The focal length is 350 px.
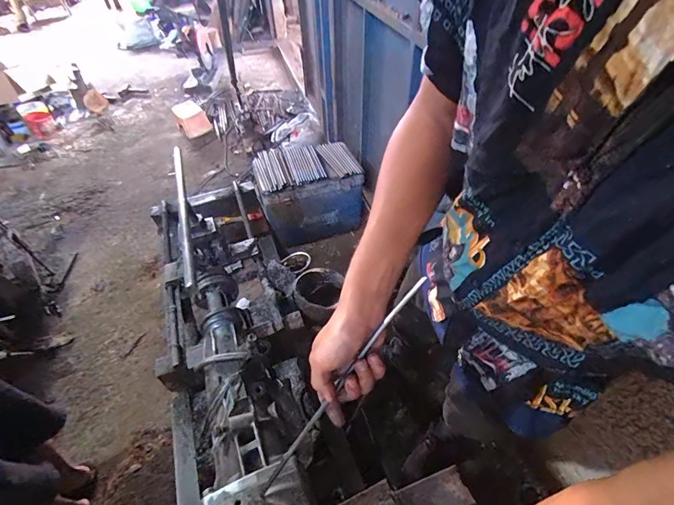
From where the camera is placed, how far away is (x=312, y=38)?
82.23 inches

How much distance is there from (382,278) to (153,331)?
1454 millimetres

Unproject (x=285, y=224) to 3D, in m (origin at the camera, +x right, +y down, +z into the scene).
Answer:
(-0.240, -0.131, 1.645)

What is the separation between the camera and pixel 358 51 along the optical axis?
1.778 metres

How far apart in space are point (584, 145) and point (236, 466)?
53.4 centimetres

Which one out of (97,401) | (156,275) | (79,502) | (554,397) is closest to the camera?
(554,397)

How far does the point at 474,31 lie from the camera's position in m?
0.257

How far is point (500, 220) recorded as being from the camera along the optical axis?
11.45 inches

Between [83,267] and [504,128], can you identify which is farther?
[83,267]

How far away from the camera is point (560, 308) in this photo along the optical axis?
0.294 m

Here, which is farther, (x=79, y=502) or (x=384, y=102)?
(x=384, y=102)

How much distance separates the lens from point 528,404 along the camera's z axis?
0.457 metres

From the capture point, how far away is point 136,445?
1.225 metres

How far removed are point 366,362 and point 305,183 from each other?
129.5 cm

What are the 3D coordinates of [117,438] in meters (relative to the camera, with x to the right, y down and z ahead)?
(-0.800, 0.675, 1.279)

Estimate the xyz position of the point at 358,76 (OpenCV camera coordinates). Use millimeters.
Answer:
(115, -941, 1877)

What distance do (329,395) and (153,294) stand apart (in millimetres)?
1594

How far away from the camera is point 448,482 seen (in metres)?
0.946

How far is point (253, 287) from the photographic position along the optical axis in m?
1.641

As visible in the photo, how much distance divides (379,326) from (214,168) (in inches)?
87.96

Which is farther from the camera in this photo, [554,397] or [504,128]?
[554,397]

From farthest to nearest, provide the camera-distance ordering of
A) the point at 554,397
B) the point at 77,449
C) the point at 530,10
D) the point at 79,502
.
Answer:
the point at 77,449
the point at 79,502
the point at 554,397
the point at 530,10

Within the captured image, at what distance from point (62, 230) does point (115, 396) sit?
1.235 m
